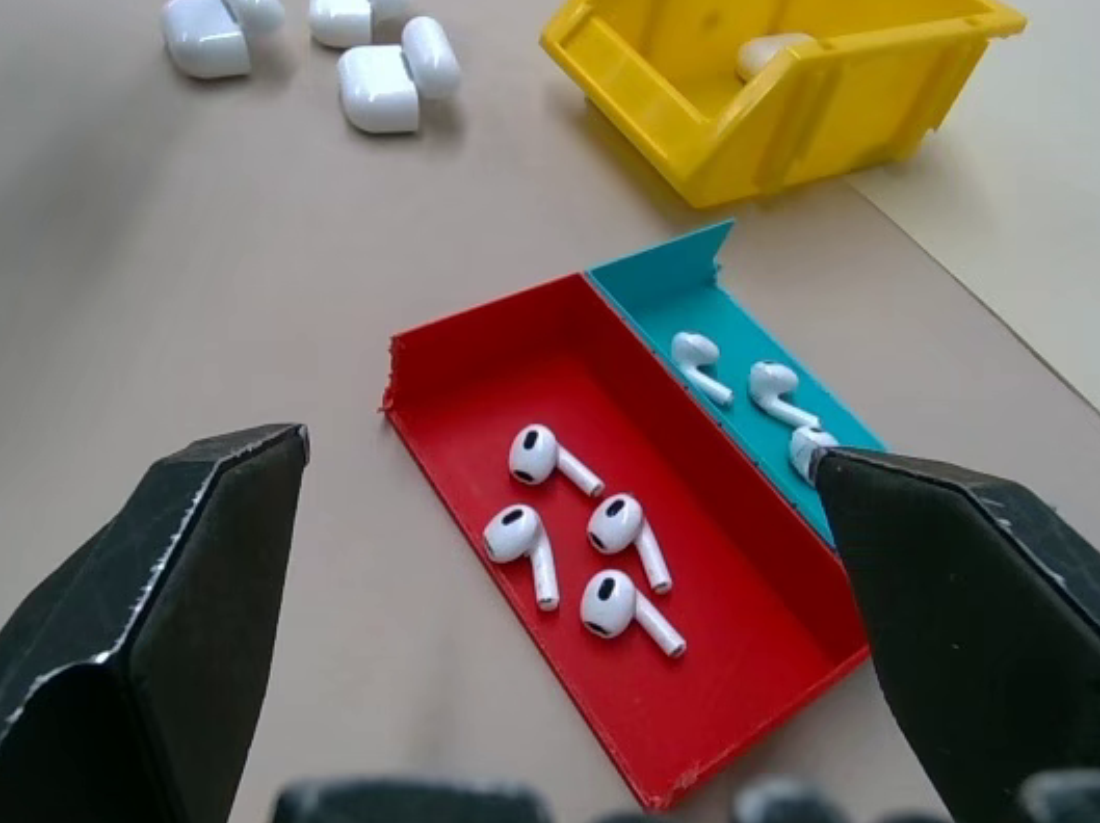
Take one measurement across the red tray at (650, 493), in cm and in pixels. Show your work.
Real span ≈ 7.7 cm
Edge pixels: (503, 591), (730, 440)
Apparent span = sqrt((730 - 503)^2 + (591 - 440)^2) = 273 px
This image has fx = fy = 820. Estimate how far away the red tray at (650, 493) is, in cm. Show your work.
Depth = focal length * real span / apparent span = 820 * 7.7 / 273 = 23.1 cm
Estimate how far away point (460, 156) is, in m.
0.348
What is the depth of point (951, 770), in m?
0.074
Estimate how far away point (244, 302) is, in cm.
27.8
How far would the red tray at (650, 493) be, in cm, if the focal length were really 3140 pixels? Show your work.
Depth = focal length * real span / apparent span = 3140 * 7.7 / 273 = 88.6 cm
